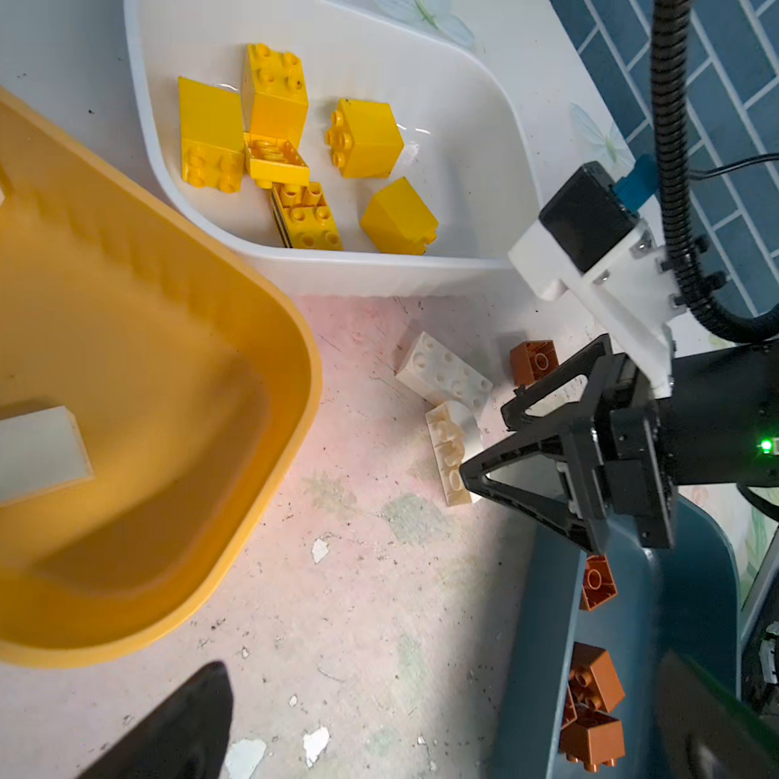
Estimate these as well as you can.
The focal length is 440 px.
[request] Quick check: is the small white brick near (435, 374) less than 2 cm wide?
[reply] No
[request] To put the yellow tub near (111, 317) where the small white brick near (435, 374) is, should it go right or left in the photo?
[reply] Right
